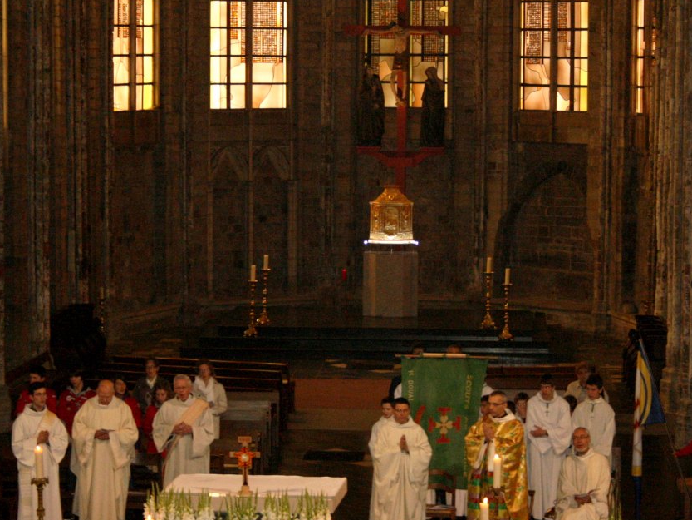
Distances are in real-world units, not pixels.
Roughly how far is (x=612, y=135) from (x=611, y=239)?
6.13ft

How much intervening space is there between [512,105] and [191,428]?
16826mm

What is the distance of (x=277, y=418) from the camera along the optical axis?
75.4 feet

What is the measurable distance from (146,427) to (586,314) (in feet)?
48.6

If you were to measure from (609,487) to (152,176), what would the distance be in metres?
18.7

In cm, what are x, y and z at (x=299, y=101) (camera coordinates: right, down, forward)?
(-89, -303, 3448)

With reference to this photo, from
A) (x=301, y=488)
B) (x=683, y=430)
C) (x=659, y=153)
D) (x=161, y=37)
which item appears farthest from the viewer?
(x=161, y=37)

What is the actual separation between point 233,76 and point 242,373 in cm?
1106

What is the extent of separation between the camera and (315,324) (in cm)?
2949

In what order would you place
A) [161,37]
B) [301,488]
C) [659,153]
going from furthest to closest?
1. [161,37]
2. [659,153]
3. [301,488]

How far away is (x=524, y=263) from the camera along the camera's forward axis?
3451 cm

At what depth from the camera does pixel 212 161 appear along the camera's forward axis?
3392 cm

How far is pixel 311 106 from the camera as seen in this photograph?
34539mm

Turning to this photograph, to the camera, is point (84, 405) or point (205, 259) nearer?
point (84, 405)

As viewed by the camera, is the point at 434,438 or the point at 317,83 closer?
the point at 434,438

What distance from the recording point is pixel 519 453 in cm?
1713

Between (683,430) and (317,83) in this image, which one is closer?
(683,430)

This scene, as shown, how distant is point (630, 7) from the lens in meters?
32.0

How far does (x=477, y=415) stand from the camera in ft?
60.0

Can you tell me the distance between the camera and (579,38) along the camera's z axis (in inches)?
1323

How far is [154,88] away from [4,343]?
9.57 m

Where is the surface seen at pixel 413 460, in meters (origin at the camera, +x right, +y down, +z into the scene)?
(0.65, 1.94, 17.41)

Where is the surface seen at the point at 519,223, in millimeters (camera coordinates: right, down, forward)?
(3329, -701, 34473)
